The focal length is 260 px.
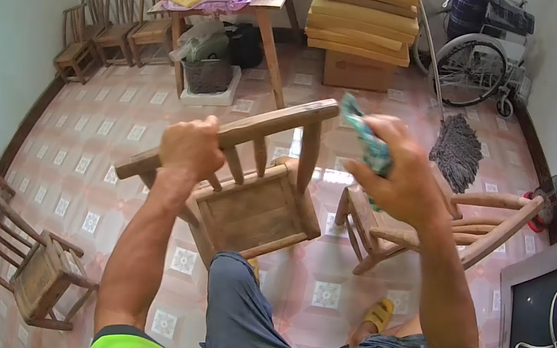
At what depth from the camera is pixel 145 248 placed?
0.308m

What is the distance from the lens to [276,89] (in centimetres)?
130.1

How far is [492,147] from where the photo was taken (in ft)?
4.426

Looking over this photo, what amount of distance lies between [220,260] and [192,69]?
1.137 meters

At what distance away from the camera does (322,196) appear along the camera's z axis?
1.171m

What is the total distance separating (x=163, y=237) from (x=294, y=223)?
51.1cm

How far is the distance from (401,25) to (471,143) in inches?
36.46

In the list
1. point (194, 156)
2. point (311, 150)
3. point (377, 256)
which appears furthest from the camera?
point (377, 256)

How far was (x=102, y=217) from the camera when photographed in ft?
3.647

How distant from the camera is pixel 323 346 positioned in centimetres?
82.0

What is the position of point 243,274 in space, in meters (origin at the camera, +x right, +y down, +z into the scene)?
(-0.076, 0.223, 0.550)

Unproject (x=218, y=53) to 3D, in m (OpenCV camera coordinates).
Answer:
(-0.336, -0.672, 1.342)

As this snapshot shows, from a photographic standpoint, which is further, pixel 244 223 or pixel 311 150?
pixel 244 223

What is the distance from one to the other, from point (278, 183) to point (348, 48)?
808 mm

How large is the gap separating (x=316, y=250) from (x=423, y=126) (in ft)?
3.536

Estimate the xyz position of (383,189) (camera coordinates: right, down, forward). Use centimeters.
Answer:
(11.9, 1.8, 28.4)

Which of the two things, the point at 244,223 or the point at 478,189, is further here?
the point at 478,189

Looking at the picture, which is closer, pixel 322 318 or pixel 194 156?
pixel 194 156

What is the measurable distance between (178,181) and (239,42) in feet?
4.691

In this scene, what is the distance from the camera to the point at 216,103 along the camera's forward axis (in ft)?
4.772

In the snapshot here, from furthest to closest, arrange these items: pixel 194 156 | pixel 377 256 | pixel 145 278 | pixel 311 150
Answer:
pixel 377 256
pixel 311 150
pixel 194 156
pixel 145 278

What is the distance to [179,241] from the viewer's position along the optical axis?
1.041 metres

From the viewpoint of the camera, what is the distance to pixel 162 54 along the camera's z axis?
1.863 metres
